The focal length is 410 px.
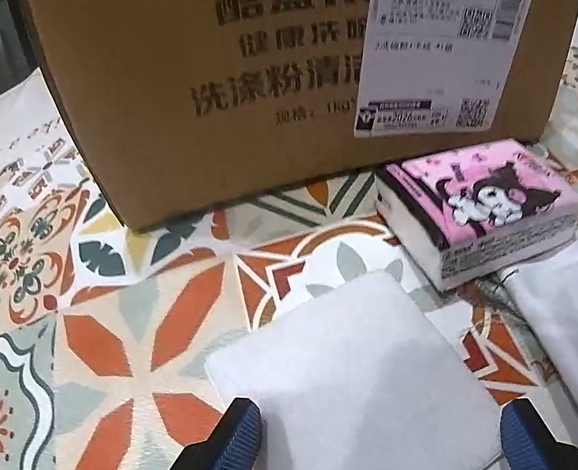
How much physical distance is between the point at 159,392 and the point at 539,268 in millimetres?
149

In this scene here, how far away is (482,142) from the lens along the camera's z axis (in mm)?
189

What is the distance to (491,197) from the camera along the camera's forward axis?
0.131 meters

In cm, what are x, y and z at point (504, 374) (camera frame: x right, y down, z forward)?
(7.1, 4.5, 11.6)

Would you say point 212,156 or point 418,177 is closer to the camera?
point 418,177

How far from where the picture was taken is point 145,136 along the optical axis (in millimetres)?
153

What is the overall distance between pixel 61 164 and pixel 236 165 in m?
0.170

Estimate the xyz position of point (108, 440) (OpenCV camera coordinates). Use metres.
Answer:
(-0.069, 0.068, 0.123)

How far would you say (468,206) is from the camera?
5.10 inches

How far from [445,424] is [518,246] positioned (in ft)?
0.232

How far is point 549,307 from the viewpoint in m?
0.116

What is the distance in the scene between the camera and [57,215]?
219 mm

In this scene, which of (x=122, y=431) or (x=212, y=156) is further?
(x=212, y=156)

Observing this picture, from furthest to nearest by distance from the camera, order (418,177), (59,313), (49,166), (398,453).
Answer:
(49,166), (59,313), (418,177), (398,453)

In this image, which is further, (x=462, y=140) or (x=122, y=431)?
(x=462, y=140)

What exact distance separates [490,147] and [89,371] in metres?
0.190

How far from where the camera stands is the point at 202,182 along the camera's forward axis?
0.575 feet

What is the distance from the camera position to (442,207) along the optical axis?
0.431 feet

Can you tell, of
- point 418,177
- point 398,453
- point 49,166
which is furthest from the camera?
point 49,166

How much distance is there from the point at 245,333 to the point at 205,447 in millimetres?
58

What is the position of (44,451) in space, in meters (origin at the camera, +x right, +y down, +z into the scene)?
(-0.102, 0.076, 0.123)

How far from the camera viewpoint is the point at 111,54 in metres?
0.125

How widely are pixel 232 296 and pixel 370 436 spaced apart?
74mm
